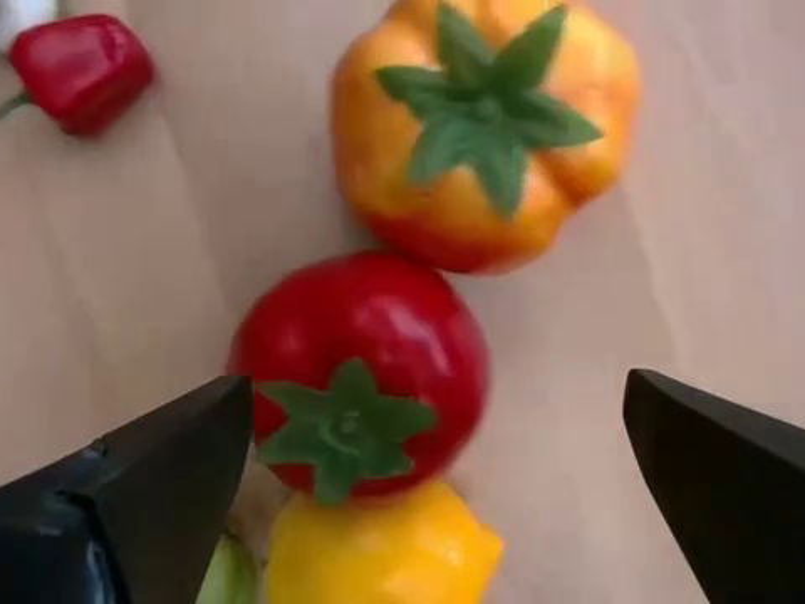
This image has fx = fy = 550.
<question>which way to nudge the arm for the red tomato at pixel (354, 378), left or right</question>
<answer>left</answer>
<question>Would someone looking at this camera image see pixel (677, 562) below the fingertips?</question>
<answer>yes</answer>
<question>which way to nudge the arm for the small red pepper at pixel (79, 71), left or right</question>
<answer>left</answer>
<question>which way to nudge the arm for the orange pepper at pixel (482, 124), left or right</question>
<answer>right</answer>
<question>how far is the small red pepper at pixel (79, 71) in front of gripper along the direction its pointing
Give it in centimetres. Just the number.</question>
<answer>7.6</answer>
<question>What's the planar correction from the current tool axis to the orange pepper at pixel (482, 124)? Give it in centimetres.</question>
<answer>right 1.1; up 5.0</answer>
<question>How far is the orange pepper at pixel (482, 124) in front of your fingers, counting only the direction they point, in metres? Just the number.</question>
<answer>0.036</answer>
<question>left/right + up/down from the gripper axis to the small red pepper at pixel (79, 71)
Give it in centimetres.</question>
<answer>left 10.0; up 6.4</answer>
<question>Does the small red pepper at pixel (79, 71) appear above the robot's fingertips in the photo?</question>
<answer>yes</answer>
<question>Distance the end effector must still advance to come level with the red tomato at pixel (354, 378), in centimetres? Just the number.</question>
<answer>1.9</answer>
